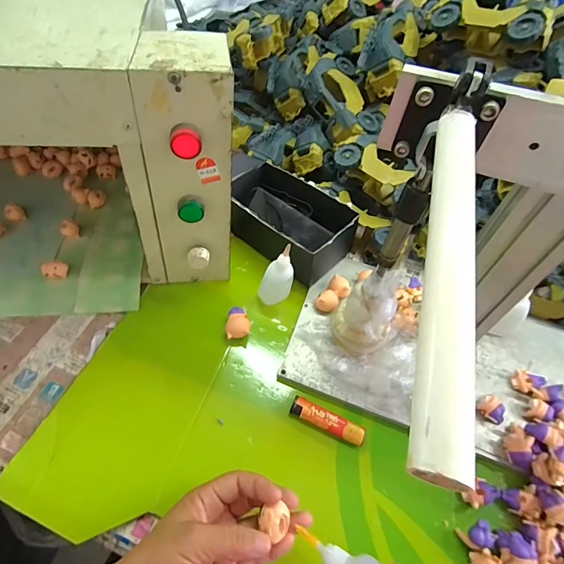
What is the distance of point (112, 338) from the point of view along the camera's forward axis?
0.43m

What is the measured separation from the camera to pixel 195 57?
11.44 inches

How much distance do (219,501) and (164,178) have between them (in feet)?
0.97

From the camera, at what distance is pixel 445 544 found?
14.31 inches

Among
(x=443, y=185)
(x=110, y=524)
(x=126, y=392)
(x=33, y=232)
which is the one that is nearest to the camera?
(x=443, y=185)

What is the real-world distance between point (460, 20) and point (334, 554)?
66.3cm

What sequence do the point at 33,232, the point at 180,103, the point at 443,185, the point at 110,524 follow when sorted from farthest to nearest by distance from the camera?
the point at 33,232
the point at 110,524
the point at 180,103
the point at 443,185

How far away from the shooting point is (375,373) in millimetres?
442

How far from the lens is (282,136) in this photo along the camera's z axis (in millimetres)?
586

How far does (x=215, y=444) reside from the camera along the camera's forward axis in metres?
0.39

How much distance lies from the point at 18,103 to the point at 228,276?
0.29 meters

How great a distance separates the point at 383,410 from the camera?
425 mm

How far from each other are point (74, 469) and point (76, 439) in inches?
1.03

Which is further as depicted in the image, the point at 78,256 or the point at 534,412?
the point at 78,256

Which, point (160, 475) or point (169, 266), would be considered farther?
point (169, 266)

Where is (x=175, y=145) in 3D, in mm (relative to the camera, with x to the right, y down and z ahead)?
(-93, -120, 310)

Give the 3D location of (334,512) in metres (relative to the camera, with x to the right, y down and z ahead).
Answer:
(0.047, 0.214, 0.367)

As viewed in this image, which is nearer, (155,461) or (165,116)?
(165,116)

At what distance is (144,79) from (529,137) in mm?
285

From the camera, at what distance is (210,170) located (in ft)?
1.16

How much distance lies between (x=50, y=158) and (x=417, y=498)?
0.69 m

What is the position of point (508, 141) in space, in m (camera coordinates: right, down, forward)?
(0.157, -0.098, 0.264)

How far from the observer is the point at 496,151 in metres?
0.27
